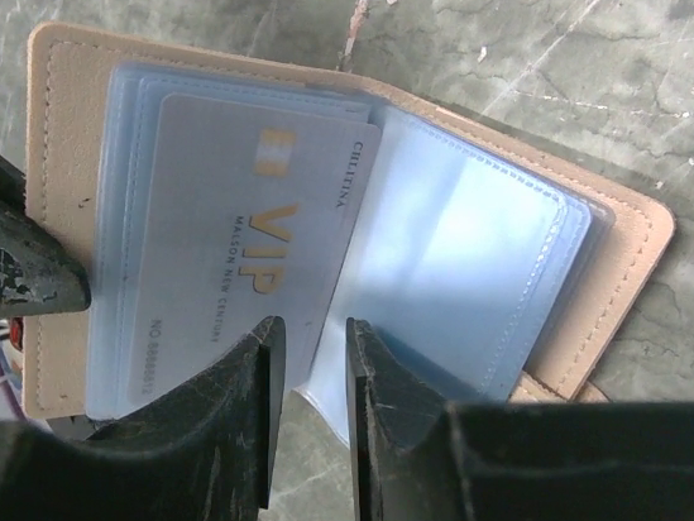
Which has more distance from the camera: pixel (x=388, y=75) or pixel (x=344, y=516)?
=> pixel (x=344, y=516)
Estimate the camera's range to pixel (x=44, y=295). Round it.
=> roughly 5 inches
the depth at pixel (x=94, y=137)? Round it.
=> roughly 4 inches
Measure pixel (x=388, y=75) to pixel (x=94, y=137), straight line. Round it.
=> roughly 3 inches
